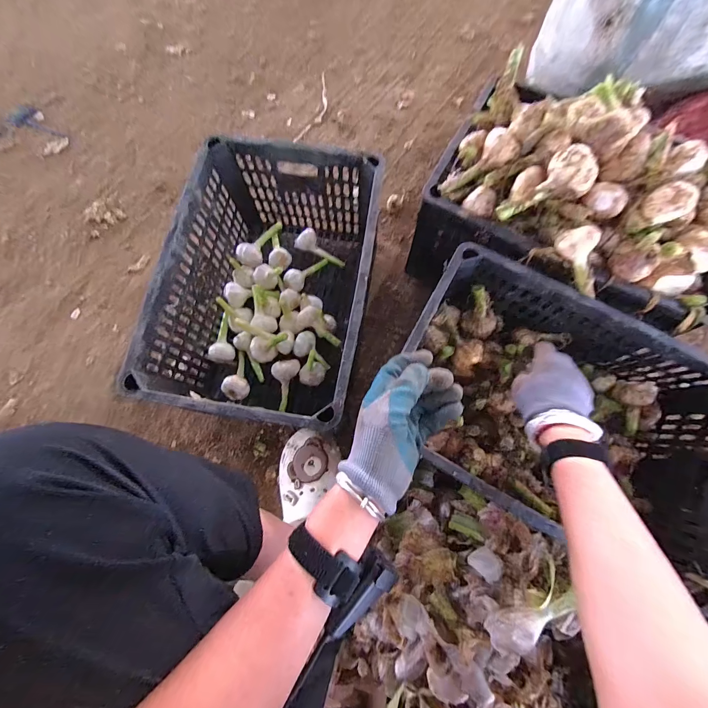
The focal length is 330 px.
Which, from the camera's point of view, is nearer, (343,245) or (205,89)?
(343,245)

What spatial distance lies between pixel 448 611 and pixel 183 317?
573 mm

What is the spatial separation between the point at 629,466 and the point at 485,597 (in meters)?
0.321

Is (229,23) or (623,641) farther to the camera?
(229,23)

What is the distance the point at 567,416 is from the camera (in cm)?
34.9

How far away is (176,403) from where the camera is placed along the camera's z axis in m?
0.417

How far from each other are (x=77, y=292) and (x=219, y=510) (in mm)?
694

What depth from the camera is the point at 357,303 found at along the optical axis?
45.3cm

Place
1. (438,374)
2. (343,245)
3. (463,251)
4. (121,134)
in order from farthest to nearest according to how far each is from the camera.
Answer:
(121,134) → (343,245) → (463,251) → (438,374)

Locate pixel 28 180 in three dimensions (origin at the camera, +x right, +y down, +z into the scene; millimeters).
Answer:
(-781, -417, 783)

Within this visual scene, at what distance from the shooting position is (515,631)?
379 millimetres

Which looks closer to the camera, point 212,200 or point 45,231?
point 212,200

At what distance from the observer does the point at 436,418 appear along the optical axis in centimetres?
35.1

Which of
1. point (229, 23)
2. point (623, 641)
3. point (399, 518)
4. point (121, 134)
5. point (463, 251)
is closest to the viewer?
point (623, 641)

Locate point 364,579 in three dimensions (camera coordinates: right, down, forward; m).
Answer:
(0.009, 0.201, 0.291)

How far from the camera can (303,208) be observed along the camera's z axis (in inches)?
26.12

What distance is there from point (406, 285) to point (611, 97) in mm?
415

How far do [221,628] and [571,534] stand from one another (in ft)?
0.977

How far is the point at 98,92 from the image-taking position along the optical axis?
872 mm

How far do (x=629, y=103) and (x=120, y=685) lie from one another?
0.878 metres

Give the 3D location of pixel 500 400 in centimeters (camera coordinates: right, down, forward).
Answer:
(22.7, 7.2, 50.5)

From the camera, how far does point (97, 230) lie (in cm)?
74.7

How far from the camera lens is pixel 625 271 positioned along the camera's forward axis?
0.432 meters
